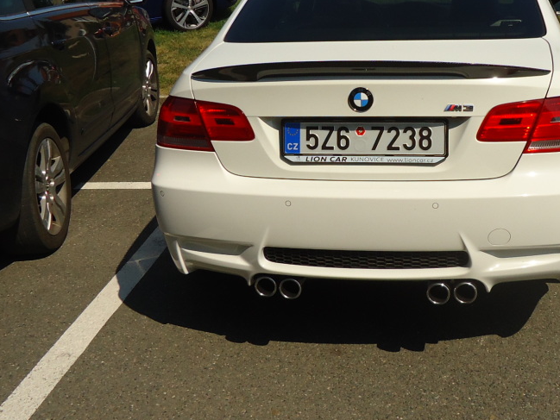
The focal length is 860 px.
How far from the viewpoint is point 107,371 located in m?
3.46

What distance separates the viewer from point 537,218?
3.02m

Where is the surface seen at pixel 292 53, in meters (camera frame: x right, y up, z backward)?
(0.05, 0.61, -3.31)

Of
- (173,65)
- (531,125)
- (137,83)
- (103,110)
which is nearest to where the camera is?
(531,125)

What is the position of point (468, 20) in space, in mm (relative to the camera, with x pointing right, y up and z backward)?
(790, 797, -3544)

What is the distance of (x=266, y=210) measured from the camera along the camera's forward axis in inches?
125

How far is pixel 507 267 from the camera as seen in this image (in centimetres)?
311

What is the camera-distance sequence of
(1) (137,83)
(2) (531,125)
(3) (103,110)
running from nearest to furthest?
(2) (531,125), (3) (103,110), (1) (137,83)

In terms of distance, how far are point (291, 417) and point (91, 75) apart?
2.98 meters

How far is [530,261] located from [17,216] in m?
2.49

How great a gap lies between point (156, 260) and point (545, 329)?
2.02 meters

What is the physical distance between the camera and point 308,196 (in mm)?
3113

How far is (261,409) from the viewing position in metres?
3.13

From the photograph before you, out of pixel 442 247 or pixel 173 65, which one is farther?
pixel 173 65

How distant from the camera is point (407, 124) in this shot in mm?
3054

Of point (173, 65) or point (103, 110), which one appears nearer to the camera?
point (103, 110)

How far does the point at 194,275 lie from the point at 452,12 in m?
1.82

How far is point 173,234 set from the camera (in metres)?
3.44

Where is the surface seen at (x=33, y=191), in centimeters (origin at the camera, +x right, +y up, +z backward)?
(-122, 9, -437)

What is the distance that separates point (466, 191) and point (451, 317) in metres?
0.94

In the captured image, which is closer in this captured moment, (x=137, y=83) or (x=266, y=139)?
(x=266, y=139)

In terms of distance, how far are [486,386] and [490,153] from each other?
875mm

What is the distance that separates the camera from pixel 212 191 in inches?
128
